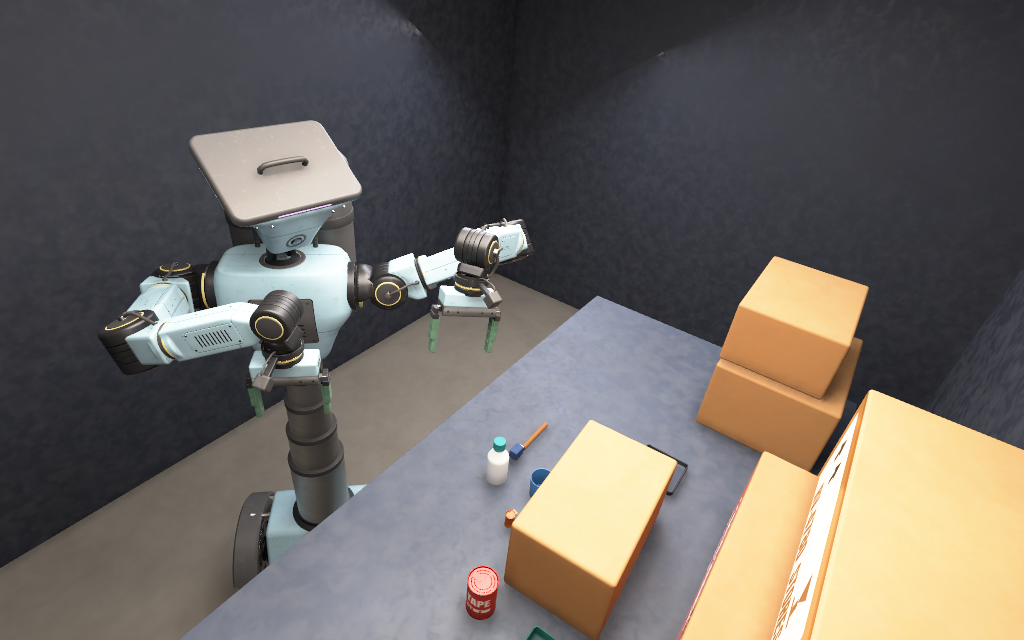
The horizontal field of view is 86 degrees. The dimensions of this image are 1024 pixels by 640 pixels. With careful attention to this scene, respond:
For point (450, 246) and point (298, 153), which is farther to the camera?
point (450, 246)

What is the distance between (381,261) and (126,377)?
126.9 centimetres

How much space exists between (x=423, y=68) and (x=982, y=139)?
7.783 feet

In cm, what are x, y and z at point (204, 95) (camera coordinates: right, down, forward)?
(-104.9, -76.6, 187.6)

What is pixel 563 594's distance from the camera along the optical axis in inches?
41.80

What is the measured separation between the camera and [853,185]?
246.8cm

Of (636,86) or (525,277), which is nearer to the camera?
(636,86)

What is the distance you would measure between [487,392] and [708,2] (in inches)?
82.58

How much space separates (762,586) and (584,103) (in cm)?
266.1

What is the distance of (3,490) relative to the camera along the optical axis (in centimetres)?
184.2

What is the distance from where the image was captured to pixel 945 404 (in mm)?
2188

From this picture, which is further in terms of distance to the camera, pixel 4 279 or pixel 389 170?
pixel 389 170

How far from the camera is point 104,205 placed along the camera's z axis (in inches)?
69.23

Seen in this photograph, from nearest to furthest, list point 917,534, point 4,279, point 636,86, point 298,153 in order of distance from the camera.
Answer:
point 917,534 < point 298,153 < point 4,279 < point 636,86

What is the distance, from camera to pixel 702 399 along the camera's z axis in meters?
1.715

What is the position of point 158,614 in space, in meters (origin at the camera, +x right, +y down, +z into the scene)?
(-1.191, 0.992, 1.853)

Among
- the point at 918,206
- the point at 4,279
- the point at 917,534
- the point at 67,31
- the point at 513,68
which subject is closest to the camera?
the point at 917,534

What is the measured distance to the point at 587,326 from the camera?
199.3cm

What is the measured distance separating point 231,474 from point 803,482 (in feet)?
7.158

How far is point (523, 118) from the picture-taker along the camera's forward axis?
3309 millimetres

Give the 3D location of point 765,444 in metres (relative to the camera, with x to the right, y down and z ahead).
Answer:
(0.700, 0.344, 1.520)

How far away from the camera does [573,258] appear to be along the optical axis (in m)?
3.525

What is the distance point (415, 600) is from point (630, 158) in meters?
2.544
